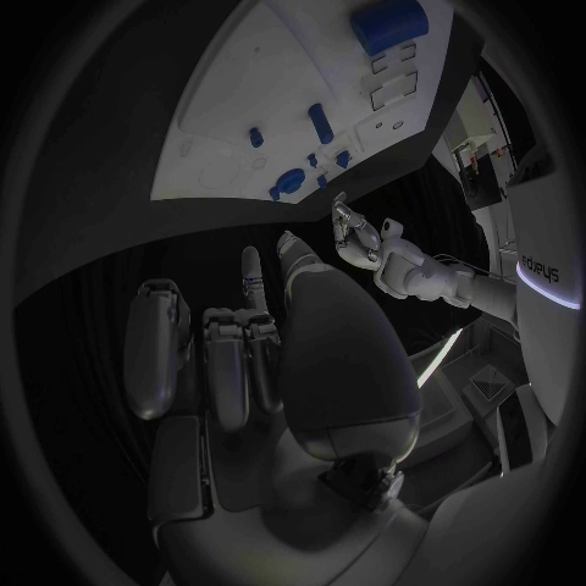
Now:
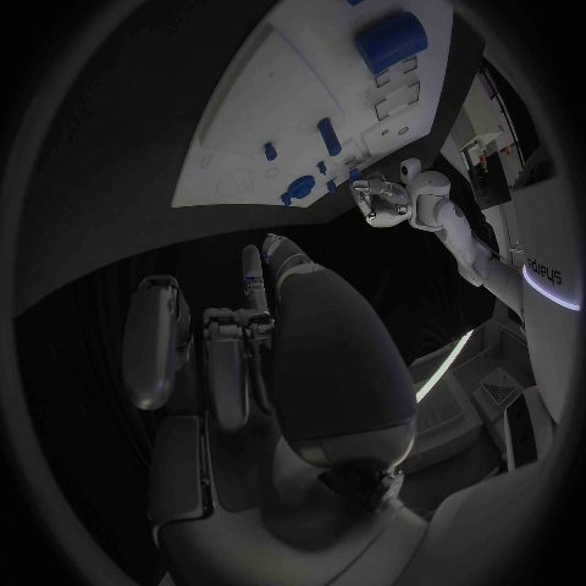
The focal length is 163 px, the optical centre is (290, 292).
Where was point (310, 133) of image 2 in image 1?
[300, 120]
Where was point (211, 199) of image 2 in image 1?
[194, 192]
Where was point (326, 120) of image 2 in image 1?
[318, 106]
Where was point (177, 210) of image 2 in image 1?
[157, 203]
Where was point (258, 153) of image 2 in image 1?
[243, 139]
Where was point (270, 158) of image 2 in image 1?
[256, 144]
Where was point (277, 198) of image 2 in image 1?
[265, 192]
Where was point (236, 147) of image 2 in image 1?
[218, 131]
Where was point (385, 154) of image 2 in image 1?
[378, 149]
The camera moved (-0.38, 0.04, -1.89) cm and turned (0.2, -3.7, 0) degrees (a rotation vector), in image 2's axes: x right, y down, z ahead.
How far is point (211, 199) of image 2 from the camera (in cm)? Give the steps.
In image 1: (194, 192)
Lens distortion: too large to triangulate
Depth ≈ 23.4 cm
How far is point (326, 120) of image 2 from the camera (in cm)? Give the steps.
In image 1: (318, 106)
Lens distortion: too large to triangulate
Depth ≈ 15.1 cm
